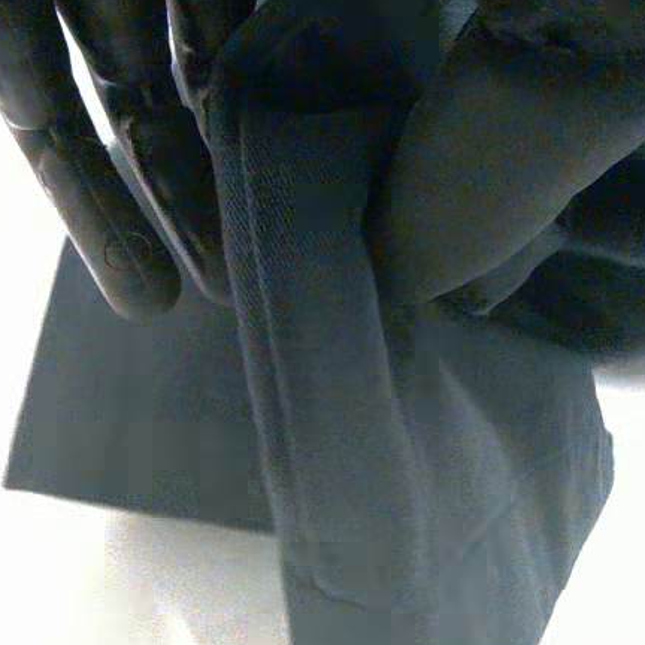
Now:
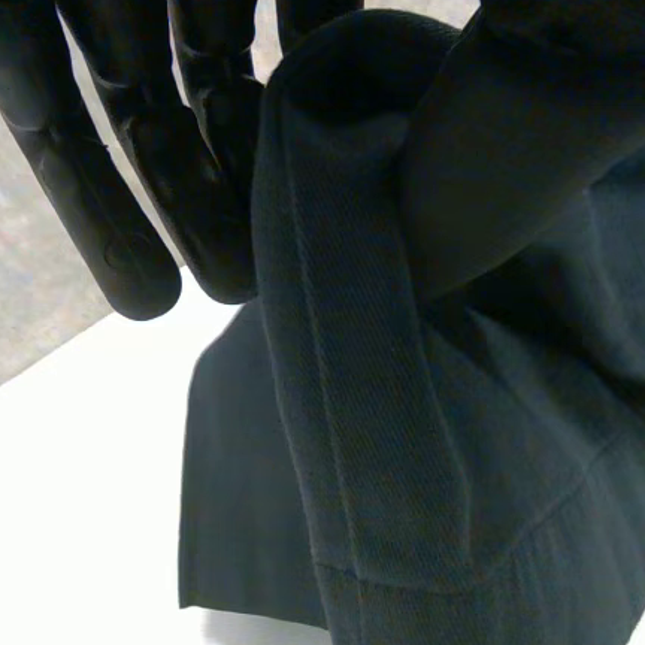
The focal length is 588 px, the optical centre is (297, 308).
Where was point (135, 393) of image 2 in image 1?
[37, 294]
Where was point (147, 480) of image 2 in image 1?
[11, 381]
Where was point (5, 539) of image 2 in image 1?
out of view
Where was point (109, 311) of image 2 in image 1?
[46, 212]
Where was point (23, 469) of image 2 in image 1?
out of view
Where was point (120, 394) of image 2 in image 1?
[20, 291]
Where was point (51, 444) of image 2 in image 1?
out of view
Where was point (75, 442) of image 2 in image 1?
out of view
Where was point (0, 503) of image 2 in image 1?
out of view
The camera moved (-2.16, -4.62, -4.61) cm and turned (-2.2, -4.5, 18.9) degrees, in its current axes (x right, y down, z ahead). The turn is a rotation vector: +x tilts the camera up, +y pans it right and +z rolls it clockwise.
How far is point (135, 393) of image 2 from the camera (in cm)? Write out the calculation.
In image 1: (37, 294)
Lens distortion: small
Without the rotation = (37, 294) rotated by (2.2, 4.5, -18.9) degrees = (95, 348)
Shift in y = 348 - 393 = -45 px
Pixels from centre = 348 - 308 = 40 px
Depth = (focal length · move down - pixels from centre · move ahead) / shift = (588 · (-4.62) - 40 · (-4.61)) / (-45) = (-2716.56 - (-184.4)) / (-45) = -2532.16 / (-45) = 56.3 cm
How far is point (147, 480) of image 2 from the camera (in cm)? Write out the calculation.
In image 1: (11, 381)
Lens distortion: small
Without the rotation = (11, 381) rotated by (2.2, 4.5, -18.9) degrees = (100, 434)
Shift in x = 100 - 147 = -47 px
Pixels from centre = 100 - 297 = -197 px
Depth = (focal length · move right - pixels from centre · move ahead) / shift = (588 · (-2.16) - (-197) · (-4.61)) / (-47) = (-1270.08 - 908.17) / (-47) = -2178.25 / (-47) = 46.3 cm
